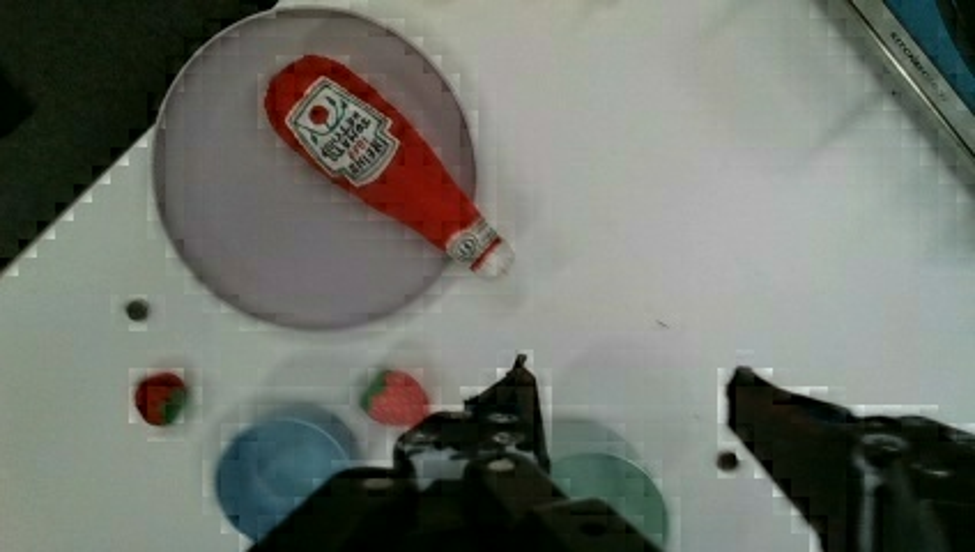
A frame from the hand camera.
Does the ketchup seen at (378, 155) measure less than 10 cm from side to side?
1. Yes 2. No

1

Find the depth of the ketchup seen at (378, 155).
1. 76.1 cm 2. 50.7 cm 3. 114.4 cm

2

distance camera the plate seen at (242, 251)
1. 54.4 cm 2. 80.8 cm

1

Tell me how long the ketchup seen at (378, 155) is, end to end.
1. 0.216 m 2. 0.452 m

1

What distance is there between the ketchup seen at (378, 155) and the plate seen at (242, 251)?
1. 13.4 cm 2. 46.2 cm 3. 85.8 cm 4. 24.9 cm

1

